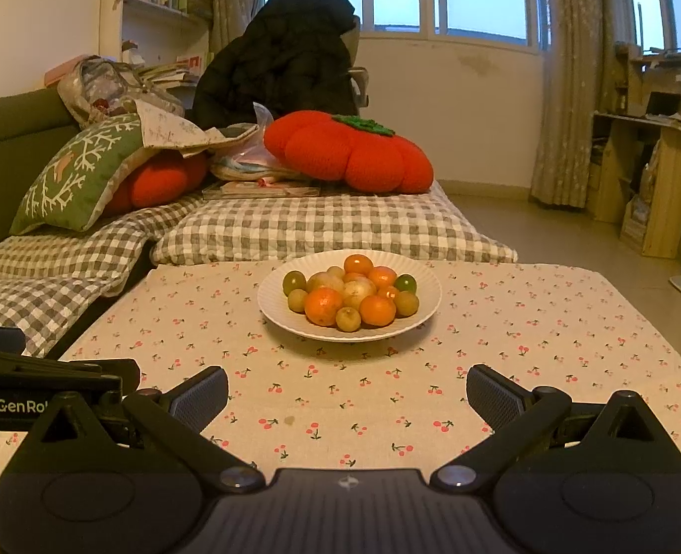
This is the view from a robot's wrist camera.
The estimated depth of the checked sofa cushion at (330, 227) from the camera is 58.0 cm.
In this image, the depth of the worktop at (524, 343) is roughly 37.8 cm.
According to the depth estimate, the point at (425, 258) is 56.7 cm from the camera.
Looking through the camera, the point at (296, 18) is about 121.1 cm away.
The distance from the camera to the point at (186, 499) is 4.7 cm.
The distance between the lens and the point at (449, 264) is 55.4 cm.
